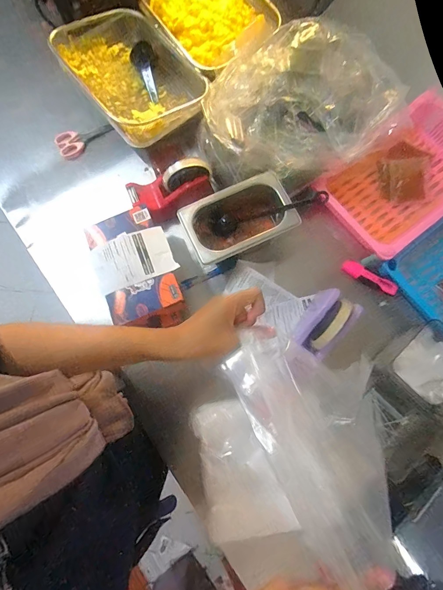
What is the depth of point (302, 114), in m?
0.46
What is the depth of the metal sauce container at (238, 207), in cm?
55.1
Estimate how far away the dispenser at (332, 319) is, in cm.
51.9
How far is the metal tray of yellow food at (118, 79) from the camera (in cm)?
63.5
